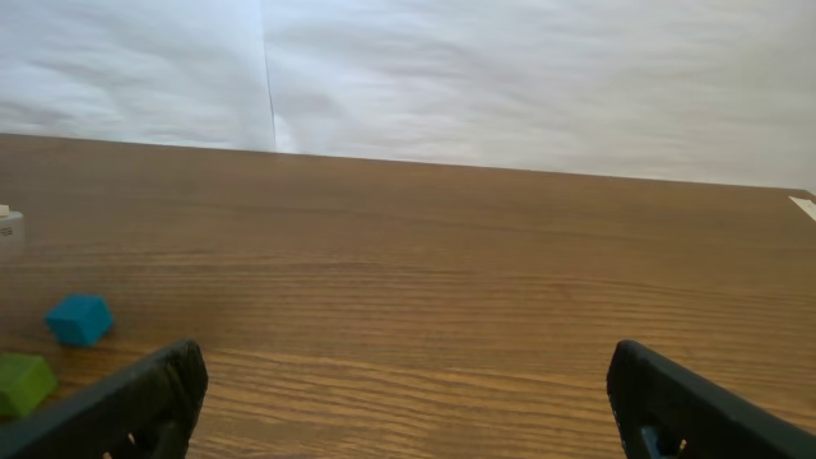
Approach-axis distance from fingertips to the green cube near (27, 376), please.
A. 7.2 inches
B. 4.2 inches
B.

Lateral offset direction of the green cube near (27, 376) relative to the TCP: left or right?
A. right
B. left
B.

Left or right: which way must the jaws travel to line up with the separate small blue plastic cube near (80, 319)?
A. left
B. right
A.

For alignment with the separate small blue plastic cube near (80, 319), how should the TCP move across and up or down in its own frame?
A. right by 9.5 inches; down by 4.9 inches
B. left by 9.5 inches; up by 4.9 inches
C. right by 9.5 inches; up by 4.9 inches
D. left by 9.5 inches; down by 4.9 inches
D.

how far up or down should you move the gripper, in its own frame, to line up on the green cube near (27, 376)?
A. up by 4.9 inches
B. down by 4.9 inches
B.

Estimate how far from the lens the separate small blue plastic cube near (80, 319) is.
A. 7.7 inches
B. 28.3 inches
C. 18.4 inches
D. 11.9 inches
D.

